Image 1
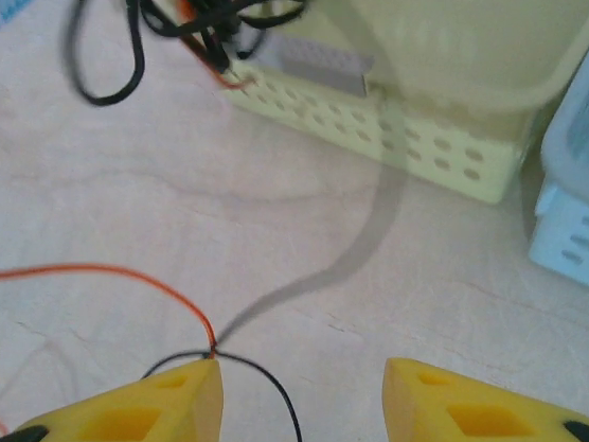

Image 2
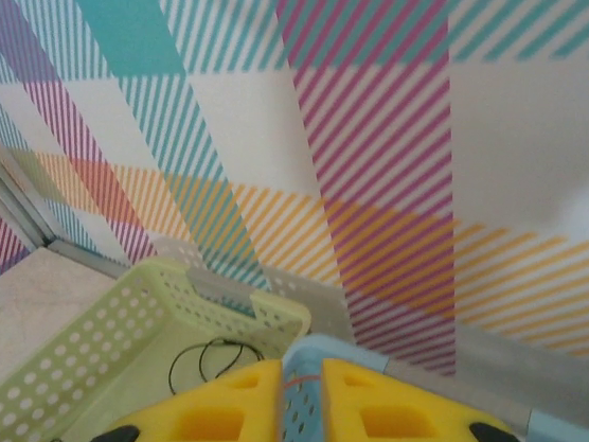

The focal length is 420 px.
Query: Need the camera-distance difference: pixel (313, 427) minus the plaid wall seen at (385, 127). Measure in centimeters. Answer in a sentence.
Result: Seen from the camera, pixel (313, 427) lies further off than the plaid wall seen at (385, 127) by about 9.1 cm.
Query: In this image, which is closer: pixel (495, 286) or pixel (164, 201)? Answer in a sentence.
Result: In the depth comparison of pixel (495, 286) and pixel (164, 201), the closer one is pixel (495, 286).
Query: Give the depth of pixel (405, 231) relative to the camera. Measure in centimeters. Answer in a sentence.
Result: Pixel (405, 231) is at a depth of 25.7 cm.
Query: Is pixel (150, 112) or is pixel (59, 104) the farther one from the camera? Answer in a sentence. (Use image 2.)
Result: As for pixel (150, 112) and pixel (59, 104), the farther away is pixel (59, 104).
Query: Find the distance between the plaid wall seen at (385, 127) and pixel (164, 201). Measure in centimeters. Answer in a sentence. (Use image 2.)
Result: The direct distance between the plaid wall seen at (385, 127) and pixel (164, 201) works out to 26.1 cm.
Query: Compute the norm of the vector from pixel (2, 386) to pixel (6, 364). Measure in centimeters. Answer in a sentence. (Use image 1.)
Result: Measured in 3D, the distance from pixel (2, 386) to pixel (6, 364) is 1.2 cm.
